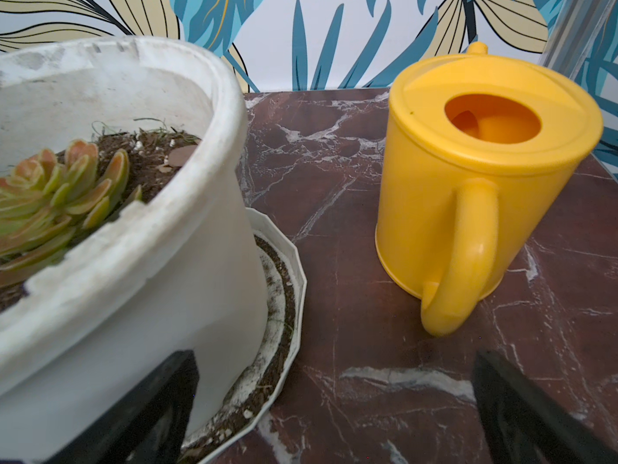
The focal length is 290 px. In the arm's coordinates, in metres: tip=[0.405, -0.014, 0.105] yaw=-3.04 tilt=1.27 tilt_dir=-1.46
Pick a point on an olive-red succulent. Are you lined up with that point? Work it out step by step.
Olive-red succulent: pixel (43, 202)
Going straight down, the gripper lands at: (340, 430)
Error right in the image ≈ -0.109 m
Error up in the image ≈ 0.043 m
Image right, in the arm's axes = (cos(yaw), sin(yaw)) = (cos(-3.04), sin(-3.04)) = (-0.995, -0.101)
Image up, in the arm's axes = (-sin(yaw), cos(yaw)) = (0.101, -0.995)
Move = error right · image right + error up · image up = -0.109 · (-0.995, -0.101) + 0.043 · (0.101, -0.995) = (0.113, -0.032) m
New position = tip + move = (0.405, -0.014) + (0.113, -0.032) = (0.518, -0.046) m
Length of the move = √(0.113² + (-0.032)²) = 0.117 m
Lined up (within 0.02 m)? 0.117 ≥ 0.02, so no
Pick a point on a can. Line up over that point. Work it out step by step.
Can: pixel (483, 185)
Going straight down, the gripper lands at: (340, 430)
Error right in the image ≈ 0.062 m
Error up in the image ≈ 0.057 m
Image right, in the arm's axes = (cos(yaw), sin(yaw)) = (cos(-3.04), sin(-3.04)) = (-0.995, -0.101)
Image up, in the arm's axes = (-sin(yaw), cos(yaw)) = (0.101, -0.995)
Move = error right · image right + error up · image up = 0.062 · (-0.995, -0.101) + 0.057 · (0.101, -0.995) = (-0.056, -0.063) m
New position = tip + move = (0.405, -0.014) + (-0.056, -0.063) = (0.349, -0.077) m
Length of the move = √((-0.056)² + (-0.063)²) = 0.084 m
Lined up before the move (within 0.02 m)? 0.084 ≥ 0.02, so no
